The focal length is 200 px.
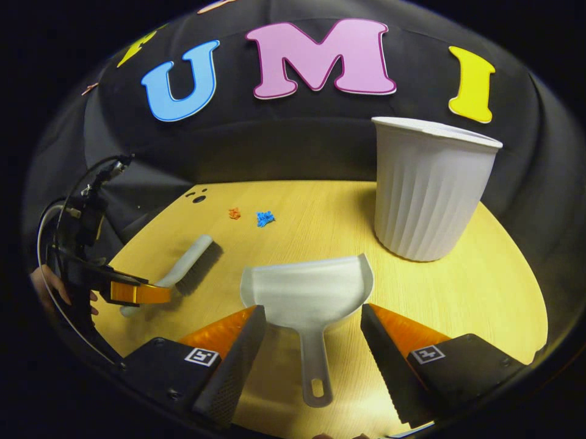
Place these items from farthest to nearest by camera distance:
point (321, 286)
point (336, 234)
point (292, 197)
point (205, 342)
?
point (292, 197)
point (336, 234)
point (321, 286)
point (205, 342)

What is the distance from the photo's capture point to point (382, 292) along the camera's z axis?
24.7 centimetres

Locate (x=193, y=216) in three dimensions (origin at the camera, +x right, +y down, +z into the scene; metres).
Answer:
(-0.292, -0.011, 0.518)

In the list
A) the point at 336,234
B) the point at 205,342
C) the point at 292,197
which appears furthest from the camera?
the point at 292,197

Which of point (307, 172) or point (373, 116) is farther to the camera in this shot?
point (307, 172)

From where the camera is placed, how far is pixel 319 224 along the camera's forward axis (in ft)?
1.36

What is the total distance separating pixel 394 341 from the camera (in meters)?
0.08

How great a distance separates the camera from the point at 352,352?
178 millimetres

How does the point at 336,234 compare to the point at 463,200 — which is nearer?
the point at 463,200

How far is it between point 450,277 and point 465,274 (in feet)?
0.12

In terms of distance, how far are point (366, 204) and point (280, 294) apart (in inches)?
12.67

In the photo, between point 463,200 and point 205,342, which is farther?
point 463,200

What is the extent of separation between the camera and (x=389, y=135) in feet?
0.71

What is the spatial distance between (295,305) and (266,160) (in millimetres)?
486

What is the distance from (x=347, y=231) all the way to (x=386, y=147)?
20.8 cm

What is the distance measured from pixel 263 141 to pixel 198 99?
0.28 m

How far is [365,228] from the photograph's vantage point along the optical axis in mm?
380

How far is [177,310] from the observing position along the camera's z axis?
0.26 m

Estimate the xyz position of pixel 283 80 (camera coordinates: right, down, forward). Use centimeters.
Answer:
(-3.7, -41.5, 38.9)

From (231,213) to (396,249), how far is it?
38.9cm

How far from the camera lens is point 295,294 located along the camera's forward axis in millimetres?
269

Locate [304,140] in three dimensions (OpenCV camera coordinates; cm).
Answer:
(2.9, -25.4, 51.3)

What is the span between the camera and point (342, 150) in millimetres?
511
